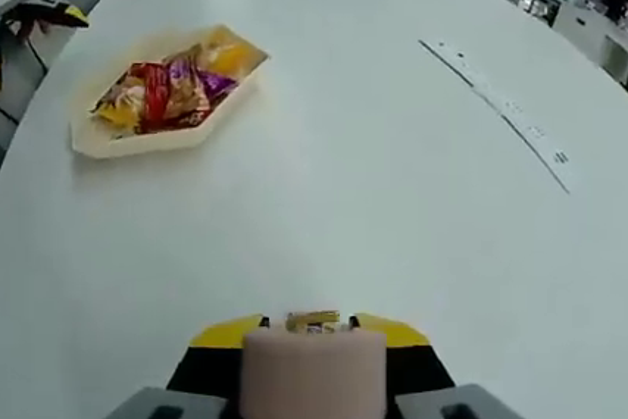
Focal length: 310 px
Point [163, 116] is 1.9 centimeters above the table.
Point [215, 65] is 2.3 centimeters above the table.
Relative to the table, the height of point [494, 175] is 0.0 centimeters.
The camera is 17.6 centimeters above the table.
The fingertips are 4.2 centimeters off the table.
